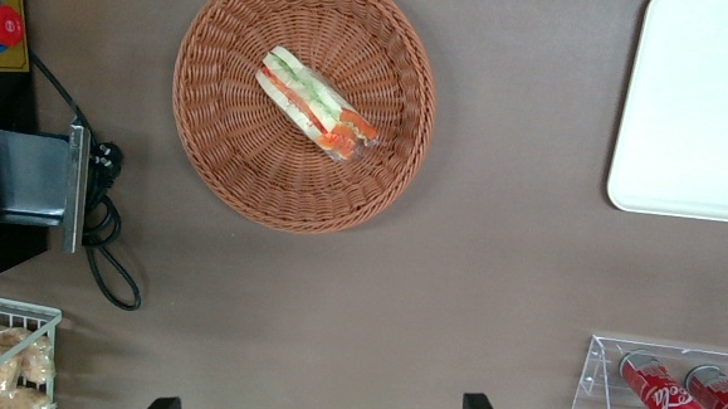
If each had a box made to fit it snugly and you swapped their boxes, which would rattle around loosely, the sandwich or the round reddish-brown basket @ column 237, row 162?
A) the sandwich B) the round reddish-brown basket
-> A
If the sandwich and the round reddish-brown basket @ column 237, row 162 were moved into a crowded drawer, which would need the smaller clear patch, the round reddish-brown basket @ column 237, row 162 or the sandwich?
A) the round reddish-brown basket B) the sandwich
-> B
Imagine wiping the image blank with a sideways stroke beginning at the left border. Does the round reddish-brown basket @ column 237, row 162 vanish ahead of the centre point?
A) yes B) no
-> A
